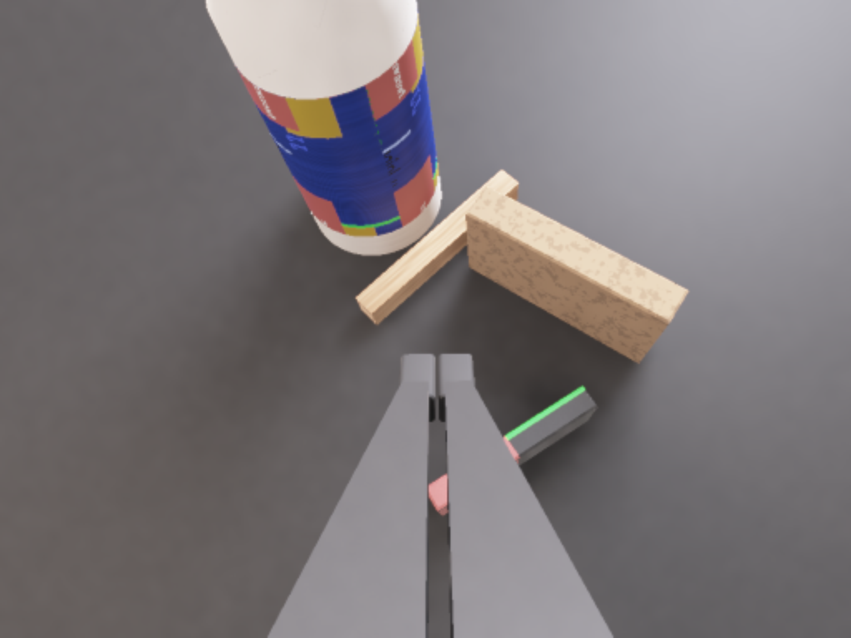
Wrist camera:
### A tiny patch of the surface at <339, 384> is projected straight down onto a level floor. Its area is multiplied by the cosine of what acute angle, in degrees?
0 degrees

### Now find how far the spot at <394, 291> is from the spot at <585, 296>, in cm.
6.8 cm

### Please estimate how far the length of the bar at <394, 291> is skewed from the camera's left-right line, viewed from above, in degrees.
43 degrees

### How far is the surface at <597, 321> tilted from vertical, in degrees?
0 degrees

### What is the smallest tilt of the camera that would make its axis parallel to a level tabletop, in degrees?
68 degrees

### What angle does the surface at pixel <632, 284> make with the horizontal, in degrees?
0 degrees

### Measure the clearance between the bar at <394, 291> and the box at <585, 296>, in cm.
0.5 cm

